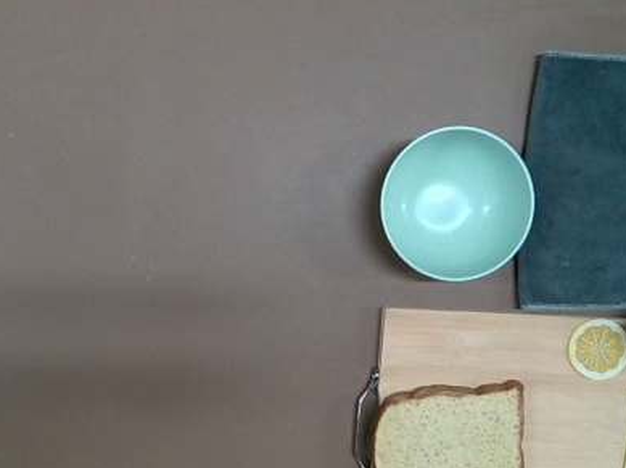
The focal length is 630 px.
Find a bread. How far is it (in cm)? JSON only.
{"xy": [444, 438], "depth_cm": 57.4}
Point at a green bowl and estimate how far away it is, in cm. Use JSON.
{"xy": [459, 197], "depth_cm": 57.2}
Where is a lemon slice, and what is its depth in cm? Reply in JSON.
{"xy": [597, 344], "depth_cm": 58.1}
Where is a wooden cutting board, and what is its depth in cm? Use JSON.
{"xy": [576, 414], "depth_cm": 58.9}
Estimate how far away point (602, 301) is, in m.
0.588
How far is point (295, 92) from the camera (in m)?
0.577
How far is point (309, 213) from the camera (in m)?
0.587
